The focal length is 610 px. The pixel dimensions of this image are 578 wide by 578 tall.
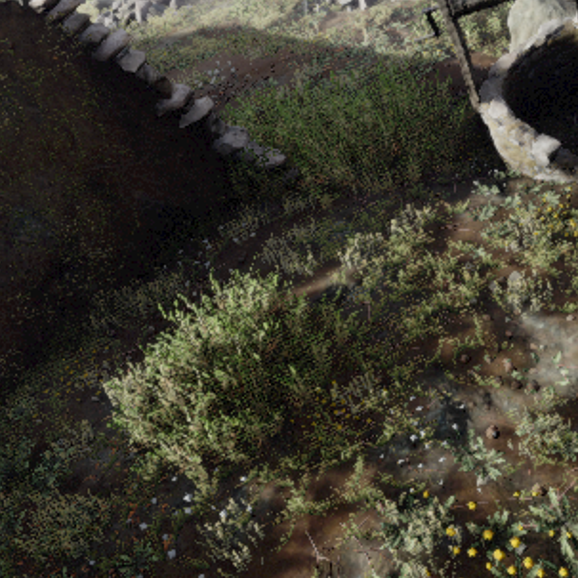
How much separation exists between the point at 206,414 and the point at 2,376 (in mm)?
2380

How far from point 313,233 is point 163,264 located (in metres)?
1.66

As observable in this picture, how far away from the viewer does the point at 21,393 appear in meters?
5.65

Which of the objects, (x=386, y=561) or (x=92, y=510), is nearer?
(x=386, y=561)

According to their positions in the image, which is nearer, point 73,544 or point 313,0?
point 73,544

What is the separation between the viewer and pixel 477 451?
398 centimetres

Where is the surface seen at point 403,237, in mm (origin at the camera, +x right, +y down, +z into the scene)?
(1099, -500, 5724)

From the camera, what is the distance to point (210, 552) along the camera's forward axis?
4.11 m

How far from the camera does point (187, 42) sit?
482 inches

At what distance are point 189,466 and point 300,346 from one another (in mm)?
1312

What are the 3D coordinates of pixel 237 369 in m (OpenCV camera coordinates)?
(-0.38, 0.60, 4.76)

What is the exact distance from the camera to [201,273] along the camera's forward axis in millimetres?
6283

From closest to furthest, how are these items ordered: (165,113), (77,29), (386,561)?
(386,561) → (77,29) → (165,113)

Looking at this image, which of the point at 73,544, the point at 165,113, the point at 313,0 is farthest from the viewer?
the point at 313,0

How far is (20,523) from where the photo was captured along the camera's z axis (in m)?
4.65

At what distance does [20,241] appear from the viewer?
5.96m

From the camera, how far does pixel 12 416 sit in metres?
5.50

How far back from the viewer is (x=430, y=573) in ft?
11.5

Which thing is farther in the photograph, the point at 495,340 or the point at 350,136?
the point at 350,136

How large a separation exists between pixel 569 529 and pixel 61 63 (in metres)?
5.75

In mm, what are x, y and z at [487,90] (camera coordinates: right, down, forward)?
(2001, -1999, 5945)

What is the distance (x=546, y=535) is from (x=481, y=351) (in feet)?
4.53

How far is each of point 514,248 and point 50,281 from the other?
14.2 feet
